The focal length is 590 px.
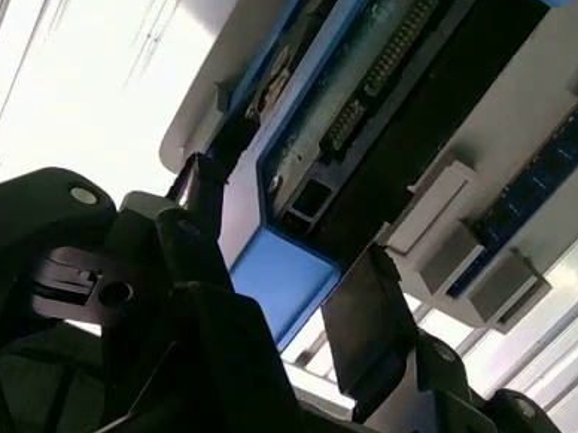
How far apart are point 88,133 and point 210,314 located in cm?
21.7

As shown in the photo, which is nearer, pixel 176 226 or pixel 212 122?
pixel 176 226

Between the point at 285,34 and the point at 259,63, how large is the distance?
1.8 cm

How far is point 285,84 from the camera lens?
0.18 meters

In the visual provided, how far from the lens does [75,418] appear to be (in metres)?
1.29

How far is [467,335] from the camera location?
353mm

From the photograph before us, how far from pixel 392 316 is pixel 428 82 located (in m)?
0.05

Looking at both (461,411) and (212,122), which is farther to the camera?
(212,122)

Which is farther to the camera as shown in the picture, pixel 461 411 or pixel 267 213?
pixel 267 213

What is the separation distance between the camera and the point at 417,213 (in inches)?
11.59

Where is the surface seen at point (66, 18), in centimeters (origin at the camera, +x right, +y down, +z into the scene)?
(-9.6, -8.6, 25.6)

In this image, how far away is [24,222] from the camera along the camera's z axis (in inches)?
3.43

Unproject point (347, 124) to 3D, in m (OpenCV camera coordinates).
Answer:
(0.012, -0.018, 0.122)

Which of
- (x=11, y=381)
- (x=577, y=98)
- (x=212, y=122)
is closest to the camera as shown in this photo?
(x=212, y=122)

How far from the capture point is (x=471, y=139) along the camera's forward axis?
0.942ft

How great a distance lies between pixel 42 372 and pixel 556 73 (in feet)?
4.24

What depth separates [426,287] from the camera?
32.3 cm

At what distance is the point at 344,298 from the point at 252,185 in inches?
1.42

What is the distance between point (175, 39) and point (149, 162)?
60 mm

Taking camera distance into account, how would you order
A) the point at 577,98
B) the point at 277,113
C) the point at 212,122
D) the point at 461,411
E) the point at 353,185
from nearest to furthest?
the point at 461,411 → the point at 353,185 → the point at 277,113 → the point at 212,122 → the point at 577,98

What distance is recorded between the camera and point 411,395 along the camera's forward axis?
0.347 feet

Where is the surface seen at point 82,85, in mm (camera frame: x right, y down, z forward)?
(-94, -60, 269)

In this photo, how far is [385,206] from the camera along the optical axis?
126 mm
